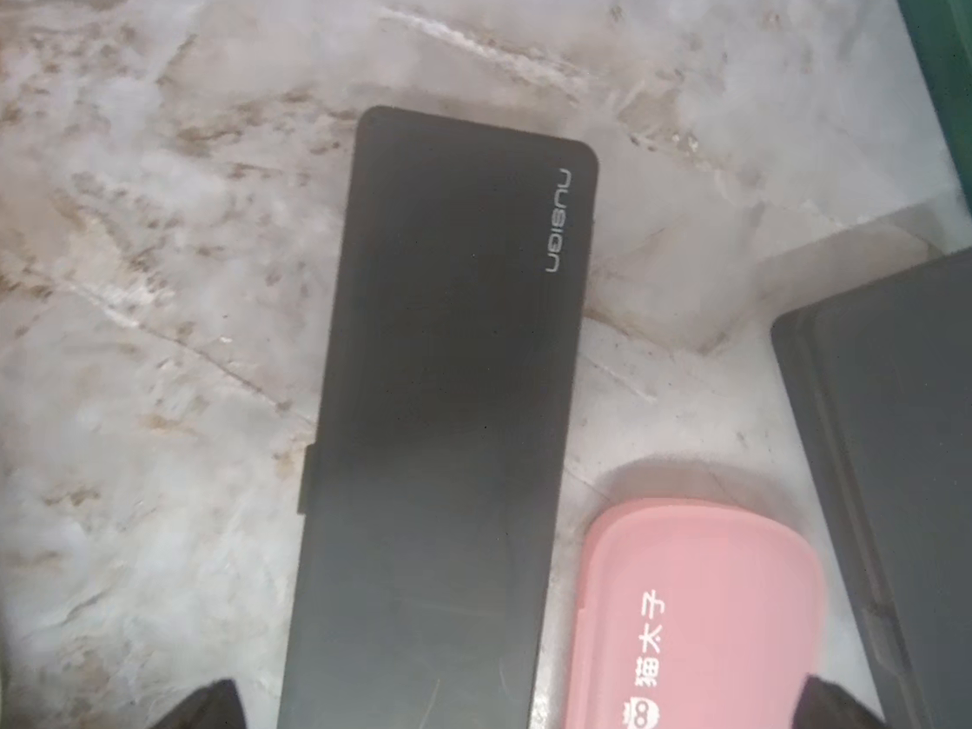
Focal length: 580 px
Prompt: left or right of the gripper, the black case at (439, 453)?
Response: left

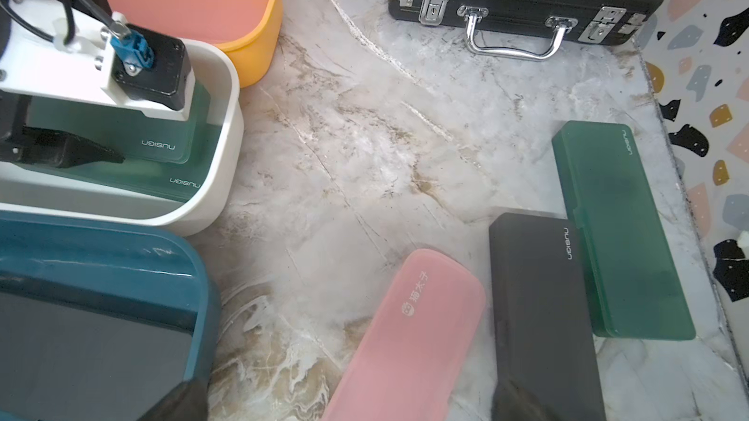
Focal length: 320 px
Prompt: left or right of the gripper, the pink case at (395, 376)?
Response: right

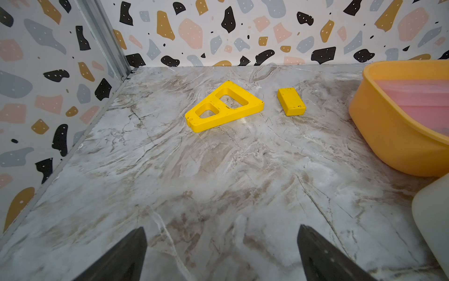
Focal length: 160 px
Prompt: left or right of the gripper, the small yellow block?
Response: right

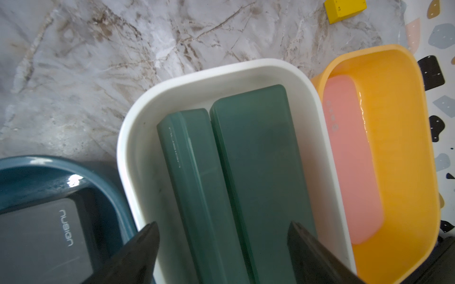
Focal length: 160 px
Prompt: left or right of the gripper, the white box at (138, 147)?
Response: left

